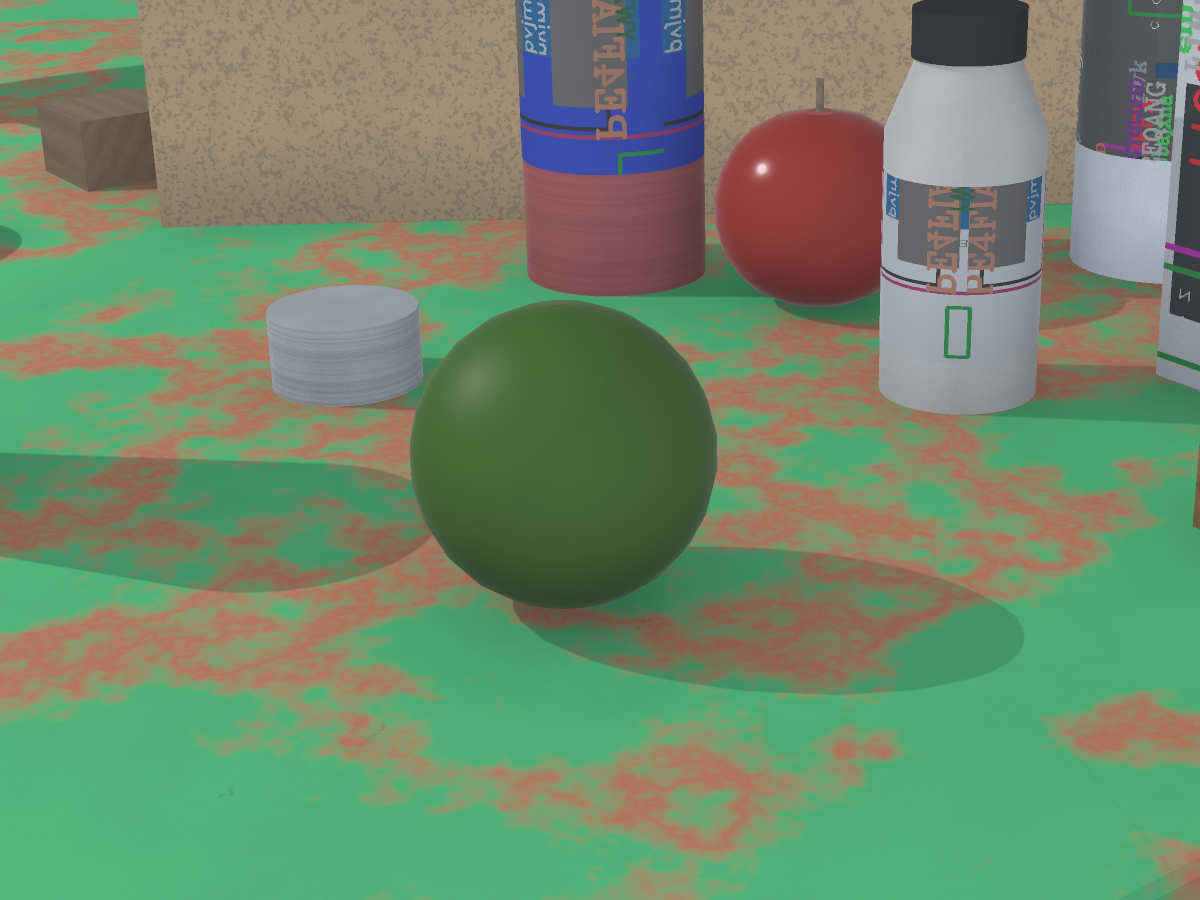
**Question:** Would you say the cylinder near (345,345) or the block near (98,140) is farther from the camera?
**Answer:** the block

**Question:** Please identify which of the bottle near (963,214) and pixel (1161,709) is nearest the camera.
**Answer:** pixel (1161,709)

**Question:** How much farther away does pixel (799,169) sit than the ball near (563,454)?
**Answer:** ~0.201 metres

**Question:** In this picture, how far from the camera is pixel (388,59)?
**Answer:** ~0.740 metres

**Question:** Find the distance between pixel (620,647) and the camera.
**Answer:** ~0.436 metres

